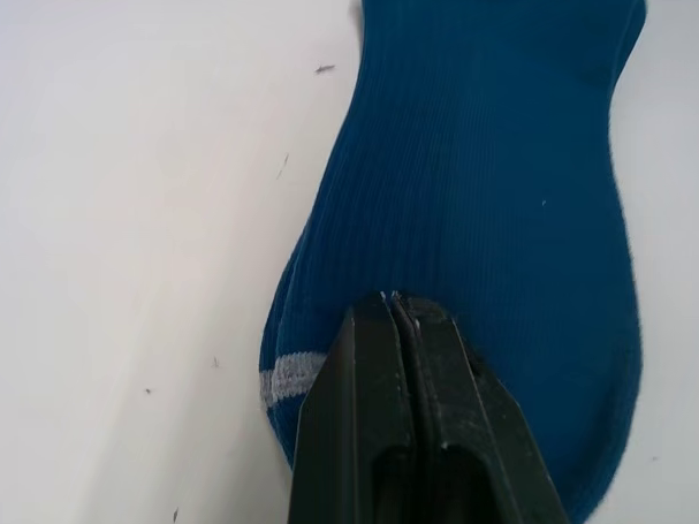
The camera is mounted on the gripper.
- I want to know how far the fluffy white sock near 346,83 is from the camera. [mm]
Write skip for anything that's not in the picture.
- skip
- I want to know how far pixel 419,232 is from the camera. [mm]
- Estimated at 108 mm.
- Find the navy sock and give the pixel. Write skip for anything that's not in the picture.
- 476,182
